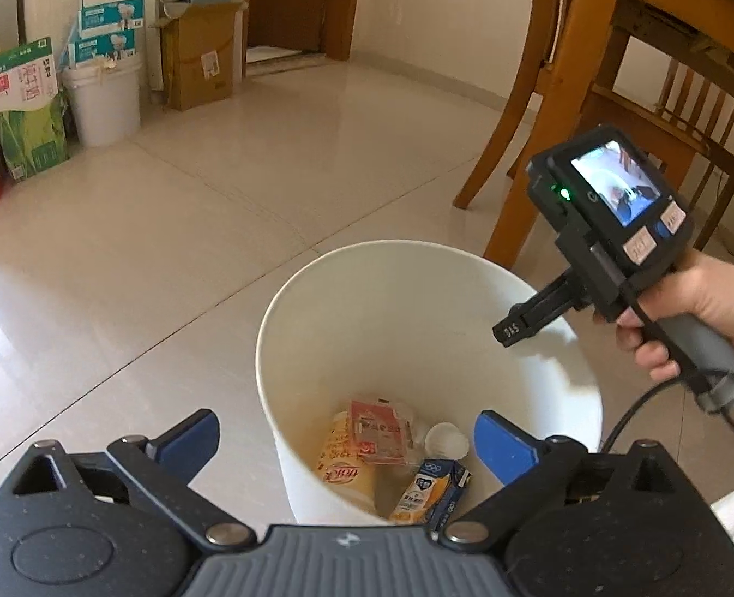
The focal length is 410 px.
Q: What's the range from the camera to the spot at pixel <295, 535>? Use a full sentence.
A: From where the picture was taken, the spot at pixel <295, 535> is about 58 millimeters away.
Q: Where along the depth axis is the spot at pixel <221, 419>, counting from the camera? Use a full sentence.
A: The range from the camera to the spot at pixel <221, 419> is 479 millimeters.
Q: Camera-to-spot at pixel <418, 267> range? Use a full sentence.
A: From where the picture was taken, the spot at pixel <418, 267> is about 358 millimeters away.
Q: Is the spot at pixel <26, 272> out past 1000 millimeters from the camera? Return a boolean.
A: False
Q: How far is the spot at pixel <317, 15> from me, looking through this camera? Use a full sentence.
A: From the viewpoint of this photo, the spot at pixel <317, 15> is 1964 millimeters away.
